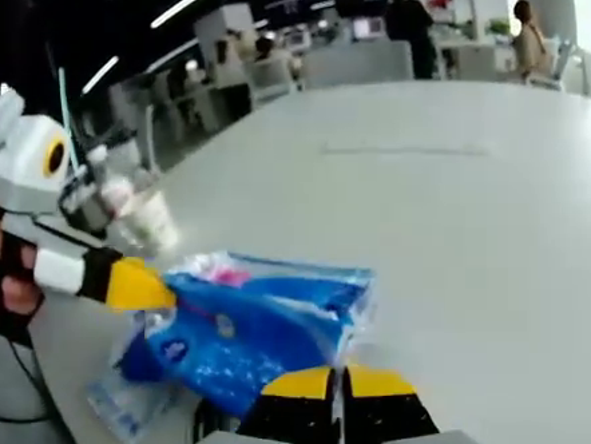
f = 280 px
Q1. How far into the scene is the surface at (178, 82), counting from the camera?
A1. 3742 millimetres from the camera.

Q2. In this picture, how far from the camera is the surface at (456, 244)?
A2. The camera is 240 millimetres from the surface at (456, 244).

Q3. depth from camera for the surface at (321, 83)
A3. I'd estimate 1073 millimetres.

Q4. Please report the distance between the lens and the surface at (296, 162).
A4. Its depth is about 489 millimetres.

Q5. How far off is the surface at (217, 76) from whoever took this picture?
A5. 2942 millimetres or so.

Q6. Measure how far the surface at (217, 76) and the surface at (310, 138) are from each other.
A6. 2985 millimetres

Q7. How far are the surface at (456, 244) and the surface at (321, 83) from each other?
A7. That's roughly 1024 millimetres.

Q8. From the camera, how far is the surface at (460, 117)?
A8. Estimated at 486 millimetres.

